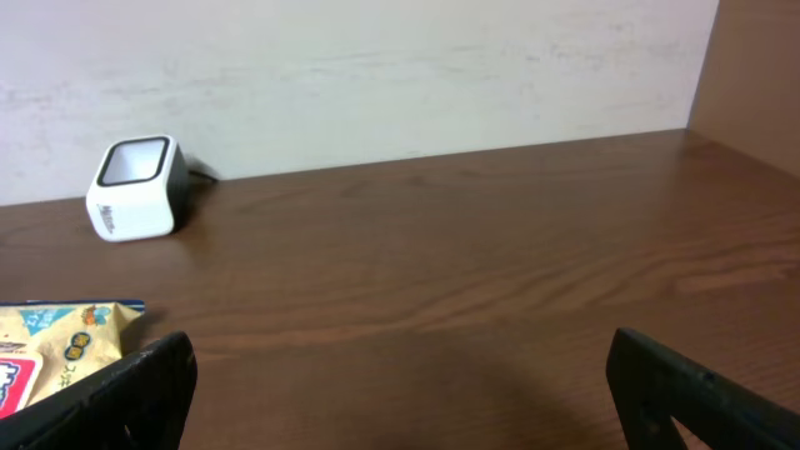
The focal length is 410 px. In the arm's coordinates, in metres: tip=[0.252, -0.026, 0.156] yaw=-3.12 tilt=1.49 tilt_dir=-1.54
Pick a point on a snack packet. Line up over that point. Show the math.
Snack packet: at (59, 335)
Spot straight below the gripper: below the picture
Offset right in the picture ≈ -0.247 m
Offset up in the picture ≈ 0.139 m
Picture right, in the arm's axes = (cos(yaw), sin(yaw)) = (cos(-3.12), sin(-3.12)) = (-1.000, -0.022)
Picture up, in the arm's axes = (-sin(yaw), cos(yaw)) = (0.022, -1.000)
Move = offset right × picture right + offset up × picture up = -0.247 × (-1.000, -0.022) + 0.139 × (0.022, -1.000) = (0.250, -0.134) m
New position = tip + move = (0.252, -0.026) + (0.250, -0.134) = (0.502, -0.160) m
Distance to move = √(0.250² + (-0.134)²) = 0.284 m
Already lined up (within 0.02 m)? 0.284 ≥ 0.02, so no
